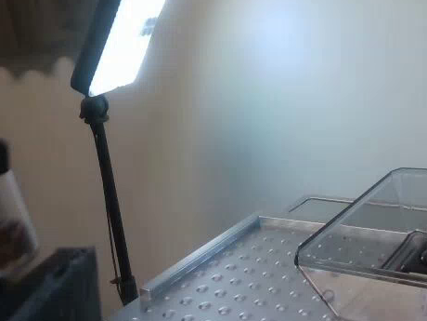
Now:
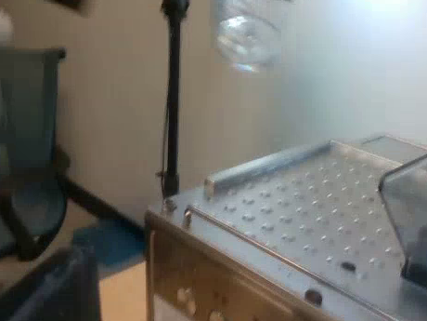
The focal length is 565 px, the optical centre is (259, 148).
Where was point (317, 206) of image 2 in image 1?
[254, 287]
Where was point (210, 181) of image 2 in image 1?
[145, 291]
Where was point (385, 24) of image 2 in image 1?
[297, 84]
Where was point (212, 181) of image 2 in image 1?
[147, 290]
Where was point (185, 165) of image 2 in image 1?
[140, 263]
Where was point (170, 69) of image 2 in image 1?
[100, 175]
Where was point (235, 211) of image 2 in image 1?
[174, 316]
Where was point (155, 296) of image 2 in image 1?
out of view
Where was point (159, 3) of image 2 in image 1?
[79, 111]
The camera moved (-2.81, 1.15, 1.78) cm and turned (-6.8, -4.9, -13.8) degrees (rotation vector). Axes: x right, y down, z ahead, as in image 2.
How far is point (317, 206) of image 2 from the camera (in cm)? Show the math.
Match in image 1: (254, 287)
Lens distortion: small
With the camera's turn undone = (254, 287) rotated by (6.8, 4.9, 13.8) degrees = (277, 219)
Disparity in x = 277 - 317 = -40 px
Pixels from centre = 277 - 259 = 18 px
Depth = (focal length * move right - pixels from centre * move ahead) / disparity = (565 * (-2.81) - 18 * 1.78) / (-40) = (-1587.65 - 32.04) / (-40) = -1619.69 / (-40) = 40.5 cm
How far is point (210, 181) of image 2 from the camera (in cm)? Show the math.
Match in image 1: (145, 291)
Lens distortion: small
With the camera's turn undone = (145, 291) rotated by (6.8, 4.9, 13.8) degrees = (174, 196)
Disparity in x = 174 - 210 = -36 px
Pixels from centre = 174 - 259 = -85 px
Depth = (focal length * move right - pixels from centre * move ahead) / disparity = (565 * (-2.81) - (-85) * 1.78) / (-36) = (-1587.65 - (-151.3)) / (-36) = -1436.35 / (-36) = 39.9 cm
